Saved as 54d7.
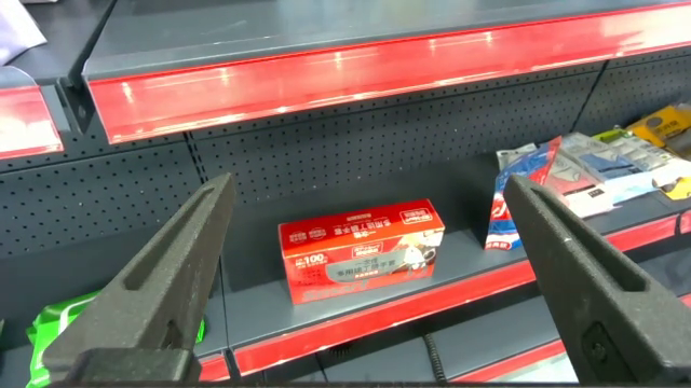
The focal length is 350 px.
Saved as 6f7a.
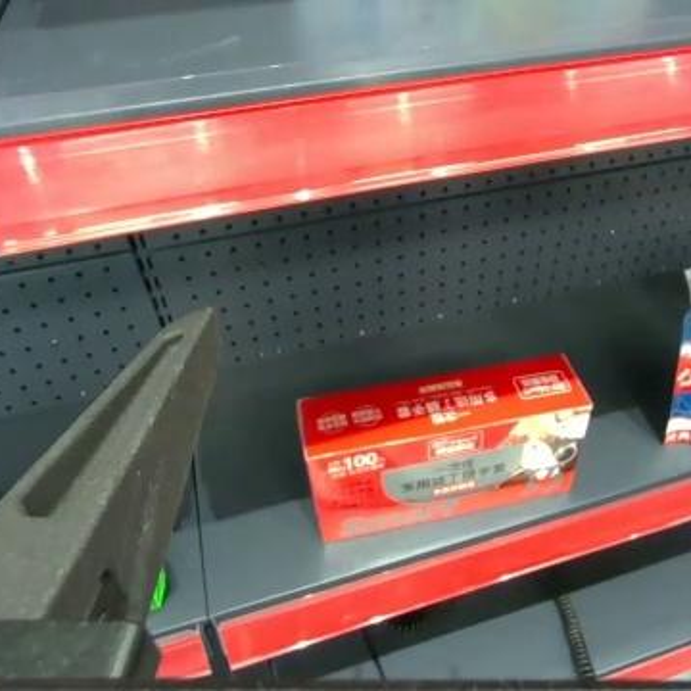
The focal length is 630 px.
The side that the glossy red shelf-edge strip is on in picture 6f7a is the left.
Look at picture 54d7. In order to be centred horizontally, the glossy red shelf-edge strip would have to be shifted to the right.
